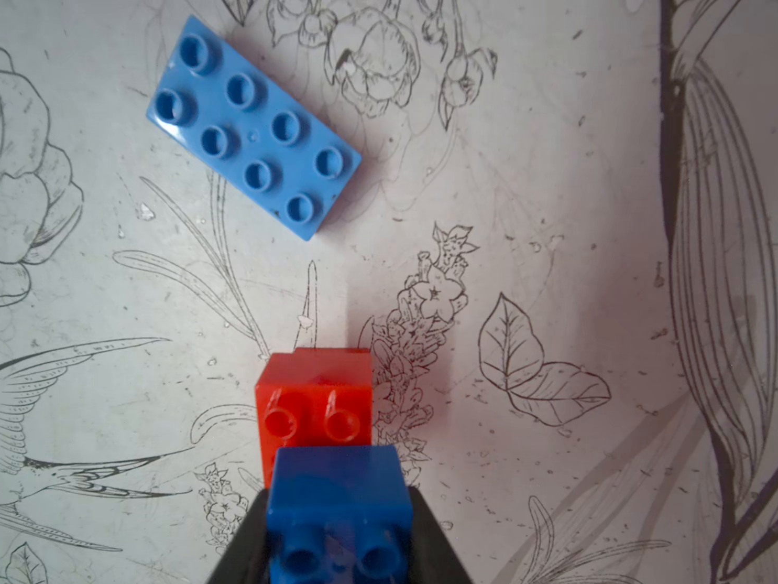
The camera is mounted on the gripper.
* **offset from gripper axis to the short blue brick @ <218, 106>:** Left by 4 centimeters / up by 9 centimeters.
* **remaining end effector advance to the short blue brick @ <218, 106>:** 6 centimeters.
